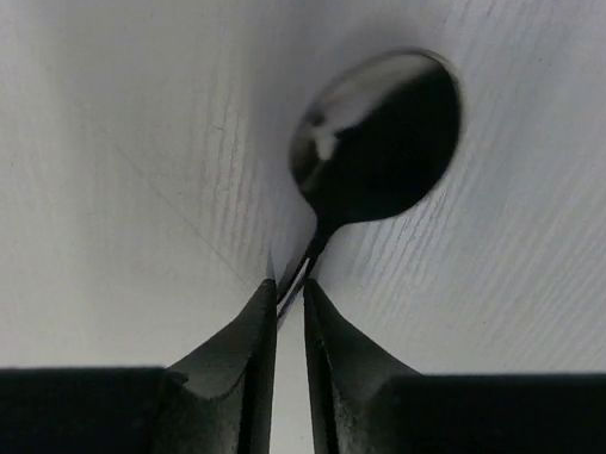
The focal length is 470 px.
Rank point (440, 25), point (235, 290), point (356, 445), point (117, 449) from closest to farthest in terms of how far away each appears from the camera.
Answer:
point (117, 449) → point (356, 445) → point (440, 25) → point (235, 290)

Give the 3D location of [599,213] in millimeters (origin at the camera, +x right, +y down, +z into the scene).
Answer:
(79, -3, 125)

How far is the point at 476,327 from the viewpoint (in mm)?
157

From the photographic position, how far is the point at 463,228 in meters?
0.131

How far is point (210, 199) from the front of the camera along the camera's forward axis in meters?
0.131

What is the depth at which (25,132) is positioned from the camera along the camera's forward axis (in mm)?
121

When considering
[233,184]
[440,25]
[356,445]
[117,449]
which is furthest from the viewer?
[233,184]

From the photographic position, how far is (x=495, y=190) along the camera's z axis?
122 mm

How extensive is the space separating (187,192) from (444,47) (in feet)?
0.245

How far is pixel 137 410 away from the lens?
3.4 cm

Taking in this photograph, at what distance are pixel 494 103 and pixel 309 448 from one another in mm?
177

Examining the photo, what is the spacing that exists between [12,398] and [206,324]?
136mm

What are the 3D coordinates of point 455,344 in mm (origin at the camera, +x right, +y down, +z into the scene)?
(53, 41, 163)

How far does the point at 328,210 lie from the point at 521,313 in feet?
0.246

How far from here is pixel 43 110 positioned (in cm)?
11.7

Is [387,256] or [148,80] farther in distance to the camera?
[387,256]

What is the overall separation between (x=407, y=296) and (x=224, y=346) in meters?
0.075

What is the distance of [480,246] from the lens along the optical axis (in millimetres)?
134

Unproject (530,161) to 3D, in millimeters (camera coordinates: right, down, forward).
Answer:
(56, -16, 117)

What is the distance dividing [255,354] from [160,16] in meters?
0.074

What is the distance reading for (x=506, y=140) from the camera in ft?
0.372

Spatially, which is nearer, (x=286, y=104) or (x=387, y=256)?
(x=286, y=104)

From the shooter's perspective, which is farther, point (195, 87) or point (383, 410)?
point (195, 87)
